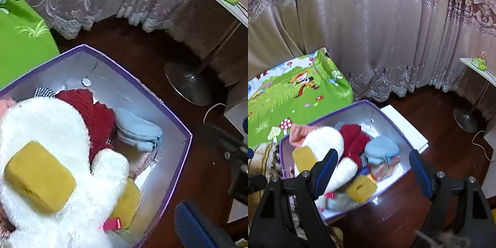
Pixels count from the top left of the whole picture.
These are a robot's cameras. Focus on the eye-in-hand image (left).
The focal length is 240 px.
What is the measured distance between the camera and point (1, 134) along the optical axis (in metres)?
0.238

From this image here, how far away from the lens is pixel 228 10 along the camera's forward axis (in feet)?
3.433

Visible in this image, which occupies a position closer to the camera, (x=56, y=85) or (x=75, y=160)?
(x=75, y=160)

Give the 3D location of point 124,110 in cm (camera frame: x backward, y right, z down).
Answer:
(-39.6, 0.1, -2.3)

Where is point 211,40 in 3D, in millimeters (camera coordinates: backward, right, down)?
(-1717, 711, -641)

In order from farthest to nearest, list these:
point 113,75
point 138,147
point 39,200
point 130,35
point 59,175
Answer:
point 130,35 → point 113,75 → point 138,147 → point 59,175 → point 39,200

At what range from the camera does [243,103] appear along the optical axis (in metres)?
1.493

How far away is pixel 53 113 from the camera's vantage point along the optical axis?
281 millimetres

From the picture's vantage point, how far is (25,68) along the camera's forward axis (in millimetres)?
310

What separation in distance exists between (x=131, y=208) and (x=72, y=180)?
132mm

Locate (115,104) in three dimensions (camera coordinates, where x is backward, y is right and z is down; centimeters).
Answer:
(-43.8, -1.5, -3.5)

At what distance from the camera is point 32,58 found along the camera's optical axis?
326 mm

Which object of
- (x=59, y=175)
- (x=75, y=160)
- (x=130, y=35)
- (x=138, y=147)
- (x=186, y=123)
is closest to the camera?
(x=59, y=175)

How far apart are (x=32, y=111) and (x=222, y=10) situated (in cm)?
169.5

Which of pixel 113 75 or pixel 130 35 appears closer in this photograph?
pixel 113 75

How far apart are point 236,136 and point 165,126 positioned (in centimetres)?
140.9

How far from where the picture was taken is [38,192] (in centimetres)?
20.0

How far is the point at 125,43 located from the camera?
1.625 meters

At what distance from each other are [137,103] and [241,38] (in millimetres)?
1558

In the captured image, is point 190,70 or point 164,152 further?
point 190,70

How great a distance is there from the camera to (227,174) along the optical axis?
4.574 ft

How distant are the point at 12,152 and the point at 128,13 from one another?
5.544ft

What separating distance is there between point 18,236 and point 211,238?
0.188 m
